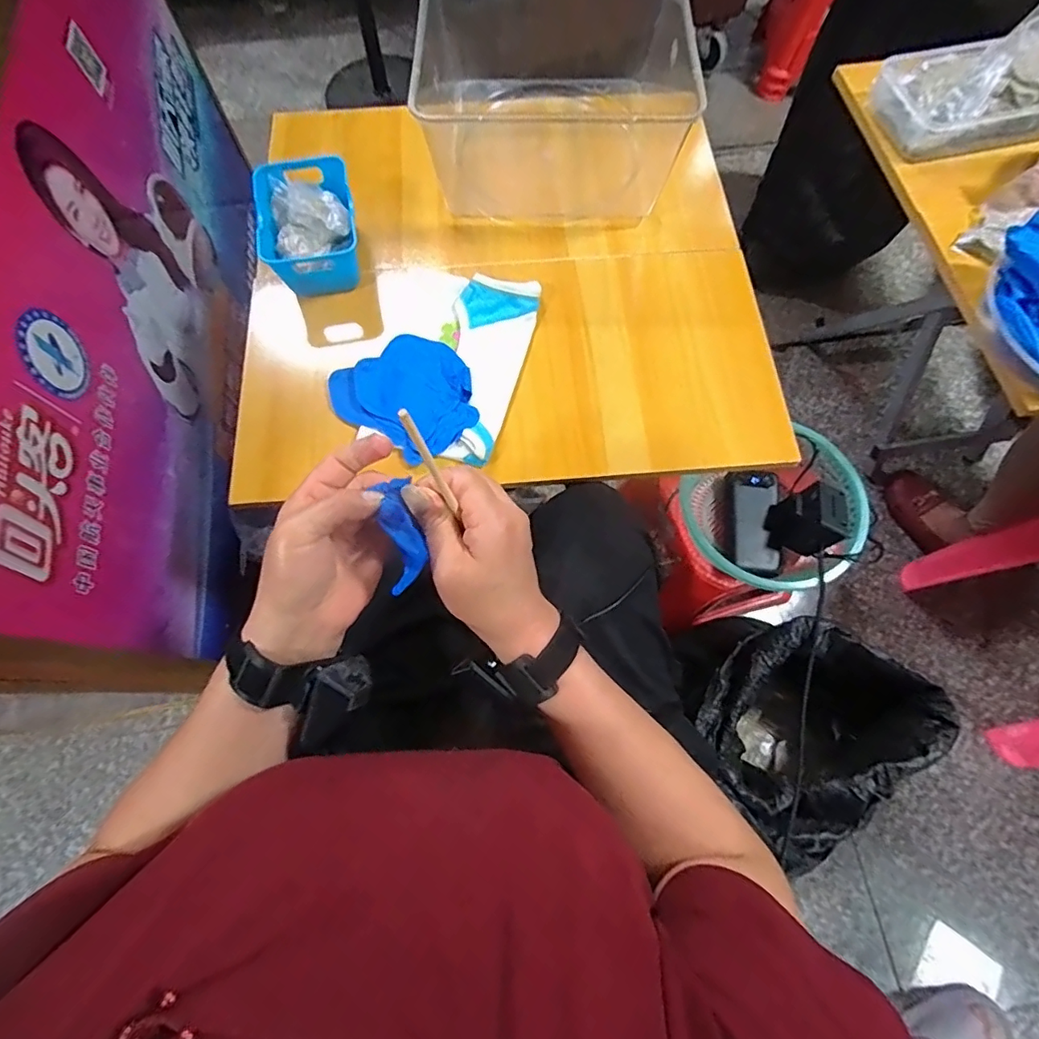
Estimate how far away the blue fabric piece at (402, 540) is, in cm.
34.2
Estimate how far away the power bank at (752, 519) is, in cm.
75.4
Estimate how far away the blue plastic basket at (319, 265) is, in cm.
61.7
